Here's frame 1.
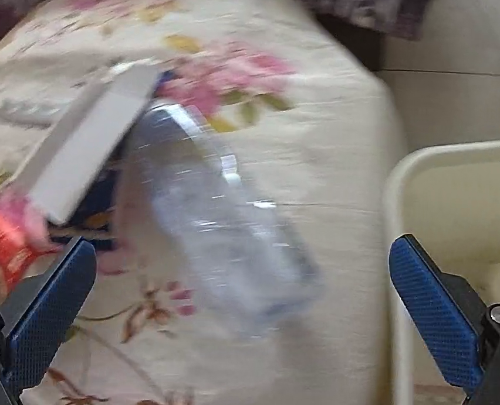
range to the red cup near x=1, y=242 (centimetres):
22
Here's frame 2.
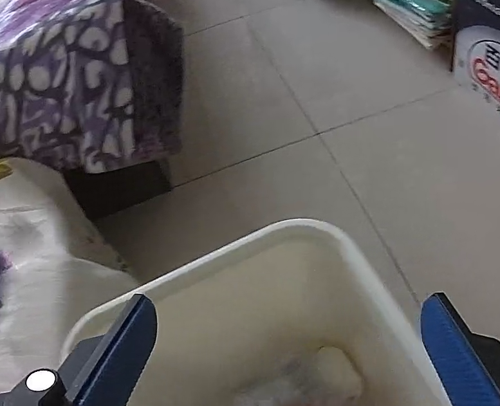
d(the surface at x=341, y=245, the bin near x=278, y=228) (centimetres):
5
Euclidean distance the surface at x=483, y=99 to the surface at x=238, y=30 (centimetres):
68
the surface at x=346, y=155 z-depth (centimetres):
66
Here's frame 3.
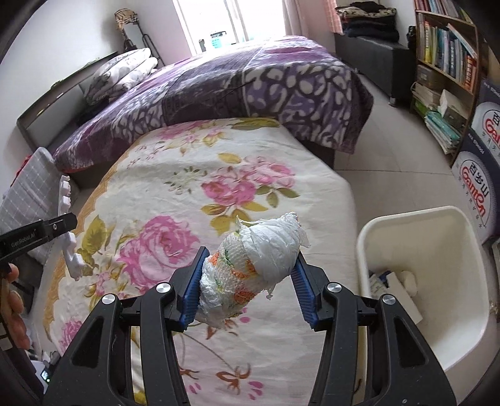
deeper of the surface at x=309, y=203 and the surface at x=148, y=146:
surface at x=148, y=146
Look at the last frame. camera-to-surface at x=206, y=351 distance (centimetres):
16
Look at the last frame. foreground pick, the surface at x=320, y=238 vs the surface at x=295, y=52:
surface at x=320, y=238
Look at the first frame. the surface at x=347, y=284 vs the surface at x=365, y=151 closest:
surface at x=347, y=284
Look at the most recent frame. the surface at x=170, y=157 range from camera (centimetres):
37
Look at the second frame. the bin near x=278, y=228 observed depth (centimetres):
27
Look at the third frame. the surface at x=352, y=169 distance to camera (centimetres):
60
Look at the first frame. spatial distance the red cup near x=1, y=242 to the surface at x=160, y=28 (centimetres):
27
